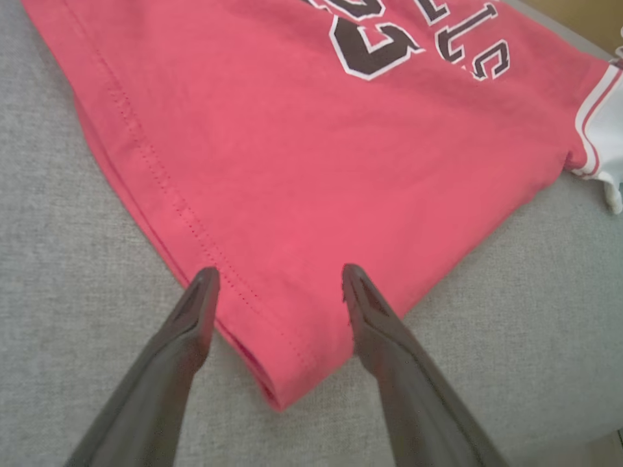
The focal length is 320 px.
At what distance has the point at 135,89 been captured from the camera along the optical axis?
127mm

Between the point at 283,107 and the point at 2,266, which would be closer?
the point at 2,266

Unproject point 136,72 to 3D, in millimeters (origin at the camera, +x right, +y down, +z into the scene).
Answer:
(-75, -69, 130)

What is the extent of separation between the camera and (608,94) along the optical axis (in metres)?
0.273

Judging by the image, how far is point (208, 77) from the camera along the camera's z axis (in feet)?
0.492

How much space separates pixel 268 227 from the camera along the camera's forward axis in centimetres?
13.8

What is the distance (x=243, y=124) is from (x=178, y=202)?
0.165 feet

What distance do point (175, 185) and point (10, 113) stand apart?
6.9cm

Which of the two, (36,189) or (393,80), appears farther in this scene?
(393,80)

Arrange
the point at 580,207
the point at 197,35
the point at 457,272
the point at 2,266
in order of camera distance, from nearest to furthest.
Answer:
the point at 2,266 < the point at 197,35 < the point at 457,272 < the point at 580,207

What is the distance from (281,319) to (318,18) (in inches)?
6.57

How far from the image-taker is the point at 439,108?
0.679 feet

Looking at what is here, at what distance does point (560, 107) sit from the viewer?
0.871ft

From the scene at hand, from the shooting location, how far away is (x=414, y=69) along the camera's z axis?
0.201 meters

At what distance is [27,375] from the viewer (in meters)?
0.093

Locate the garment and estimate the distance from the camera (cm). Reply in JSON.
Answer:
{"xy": [318, 163], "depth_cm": 16.0}

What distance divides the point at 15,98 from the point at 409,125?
0.192 m

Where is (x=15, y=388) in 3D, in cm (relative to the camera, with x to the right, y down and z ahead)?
(-9.8, 5.2, 9.0)
